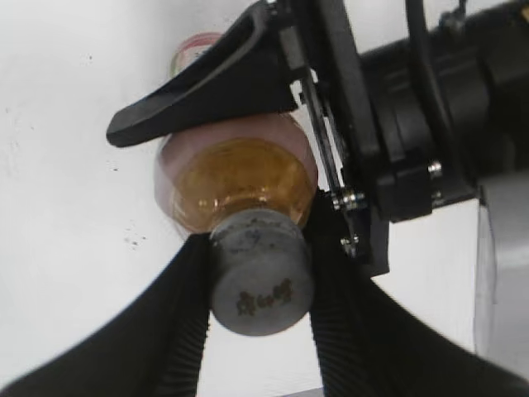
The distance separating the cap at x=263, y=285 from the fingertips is 1.9 centimetres.
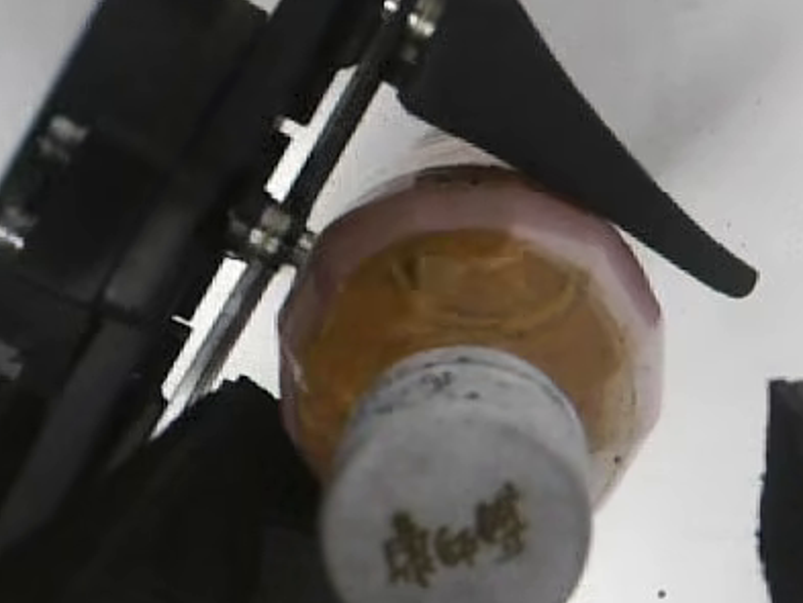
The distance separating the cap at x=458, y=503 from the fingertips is 2.1 centimetres.
